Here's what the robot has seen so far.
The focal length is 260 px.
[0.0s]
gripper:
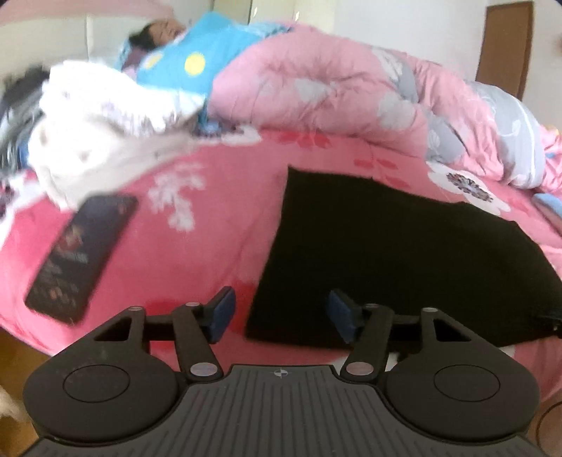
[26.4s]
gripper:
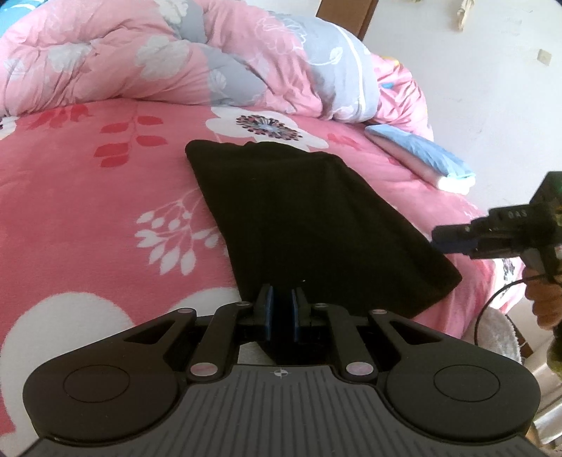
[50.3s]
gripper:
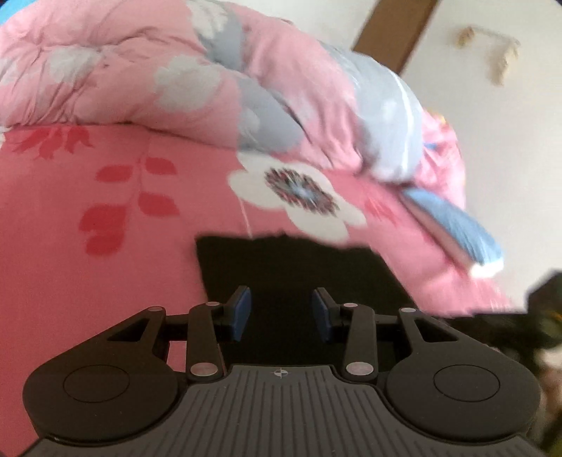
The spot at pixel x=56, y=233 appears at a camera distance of 17.0 centimeters.
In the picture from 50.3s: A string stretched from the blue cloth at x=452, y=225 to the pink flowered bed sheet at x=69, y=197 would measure 68.4 centimeters.
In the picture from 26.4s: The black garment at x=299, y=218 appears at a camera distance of 23.6 centimeters.
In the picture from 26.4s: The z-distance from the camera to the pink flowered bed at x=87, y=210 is 18.4 centimeters.
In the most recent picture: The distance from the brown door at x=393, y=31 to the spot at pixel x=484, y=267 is 216.5 centimeters.
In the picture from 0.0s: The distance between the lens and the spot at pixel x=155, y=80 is 50.6 centimeters.
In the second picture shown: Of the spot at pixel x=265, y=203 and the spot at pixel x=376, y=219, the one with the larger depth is the spot at pixel x=376, y=219.
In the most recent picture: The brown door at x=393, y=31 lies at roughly 159.4 centimeters from the camera.
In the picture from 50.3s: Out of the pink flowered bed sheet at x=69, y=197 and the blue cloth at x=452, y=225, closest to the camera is the pink flowered bed sheet.
